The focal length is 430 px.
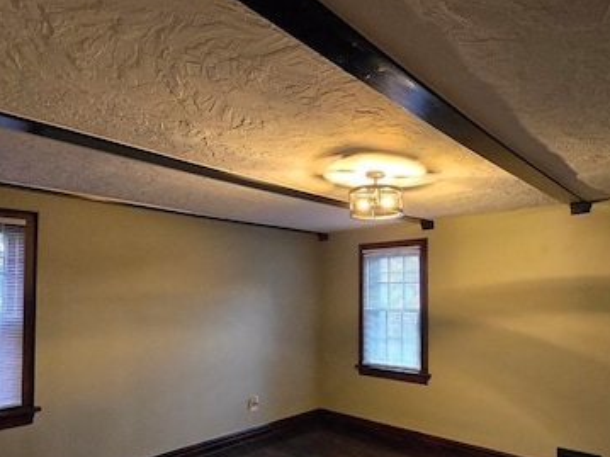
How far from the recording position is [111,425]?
11.2 feet

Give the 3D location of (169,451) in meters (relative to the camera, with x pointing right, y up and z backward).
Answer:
(-1.16, -1.95, -3.69)

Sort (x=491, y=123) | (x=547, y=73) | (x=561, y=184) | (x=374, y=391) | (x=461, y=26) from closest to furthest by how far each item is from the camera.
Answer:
(x=461, y=26) → (x=547, y=73) → (x=491, y=123) → (x=561, y=184) → (x=374, y=391)

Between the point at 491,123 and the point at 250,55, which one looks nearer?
the point at 250,55

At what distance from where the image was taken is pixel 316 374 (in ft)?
16.4

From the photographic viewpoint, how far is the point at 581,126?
175 centimetres

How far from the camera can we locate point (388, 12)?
112 centimetres

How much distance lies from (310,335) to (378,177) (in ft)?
10.1

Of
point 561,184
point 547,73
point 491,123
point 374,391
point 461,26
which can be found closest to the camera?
point 461,26

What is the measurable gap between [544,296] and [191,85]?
3.11 metres

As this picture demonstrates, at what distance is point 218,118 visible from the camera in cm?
182

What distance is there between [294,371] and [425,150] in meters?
3.44

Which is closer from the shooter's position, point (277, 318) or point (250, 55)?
point (250, 55)

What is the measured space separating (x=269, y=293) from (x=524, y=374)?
2.63m

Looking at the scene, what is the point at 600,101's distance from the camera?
151 cm

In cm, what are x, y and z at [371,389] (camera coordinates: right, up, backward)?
(74, -177, -447)

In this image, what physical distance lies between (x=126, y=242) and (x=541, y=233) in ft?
11.2

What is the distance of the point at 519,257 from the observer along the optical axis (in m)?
3.55

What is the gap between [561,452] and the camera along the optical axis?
3.01 meters

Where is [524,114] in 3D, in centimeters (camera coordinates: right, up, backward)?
(85, 43, -165)

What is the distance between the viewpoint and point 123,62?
143cm

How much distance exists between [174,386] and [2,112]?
269cm

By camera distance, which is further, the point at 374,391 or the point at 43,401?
the point at 374,391
